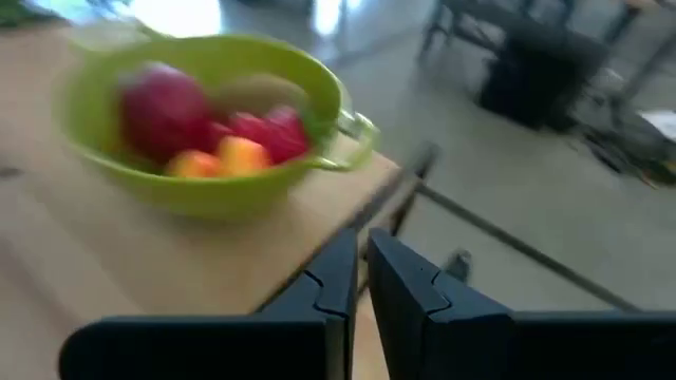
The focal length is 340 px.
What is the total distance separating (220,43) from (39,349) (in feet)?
0.928

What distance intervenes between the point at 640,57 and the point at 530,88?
121.6 centimetres

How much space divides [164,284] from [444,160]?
6.073 ft

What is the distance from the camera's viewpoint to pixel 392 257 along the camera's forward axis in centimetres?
8.4

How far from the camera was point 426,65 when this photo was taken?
2819 millimetres

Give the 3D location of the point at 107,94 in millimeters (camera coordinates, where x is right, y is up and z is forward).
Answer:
(-134, 55, 200)

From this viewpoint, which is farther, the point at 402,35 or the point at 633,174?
the point at 402,35

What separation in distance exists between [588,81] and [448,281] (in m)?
2.709

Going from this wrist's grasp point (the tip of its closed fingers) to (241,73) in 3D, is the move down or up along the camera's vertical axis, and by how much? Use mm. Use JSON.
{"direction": "up", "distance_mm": 105}

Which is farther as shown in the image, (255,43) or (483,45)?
(483,45)

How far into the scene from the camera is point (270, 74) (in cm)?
25.8

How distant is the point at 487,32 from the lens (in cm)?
269.2

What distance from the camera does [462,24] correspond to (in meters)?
2.784

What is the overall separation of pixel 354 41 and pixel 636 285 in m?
2.512

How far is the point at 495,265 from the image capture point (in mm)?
1511

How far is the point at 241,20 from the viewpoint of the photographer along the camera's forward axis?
2885 mm

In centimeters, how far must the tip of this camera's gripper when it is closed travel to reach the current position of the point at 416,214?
159.6

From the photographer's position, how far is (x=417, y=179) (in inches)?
10.69

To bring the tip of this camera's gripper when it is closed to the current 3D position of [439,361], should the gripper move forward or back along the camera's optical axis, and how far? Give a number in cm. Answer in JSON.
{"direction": "back", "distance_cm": 5.3}

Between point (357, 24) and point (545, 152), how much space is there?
6.611 feet

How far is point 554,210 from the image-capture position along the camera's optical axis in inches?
71.96

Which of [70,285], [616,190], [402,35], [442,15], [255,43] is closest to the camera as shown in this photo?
[255,43]

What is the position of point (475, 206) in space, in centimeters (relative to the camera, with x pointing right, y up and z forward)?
(72.4, -9.4, 175.5)

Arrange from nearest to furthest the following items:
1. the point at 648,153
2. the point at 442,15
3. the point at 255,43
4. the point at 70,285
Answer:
1. the point at 255,43
2. the point at 70,285
3. the point at 648,153
4. the point at 442,15

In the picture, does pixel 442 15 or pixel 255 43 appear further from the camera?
pixel 442 15

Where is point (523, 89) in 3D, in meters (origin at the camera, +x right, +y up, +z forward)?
(1.239, 0.649, 2.232)

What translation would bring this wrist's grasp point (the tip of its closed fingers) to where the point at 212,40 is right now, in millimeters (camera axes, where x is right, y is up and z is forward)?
(-98, 124, 135)
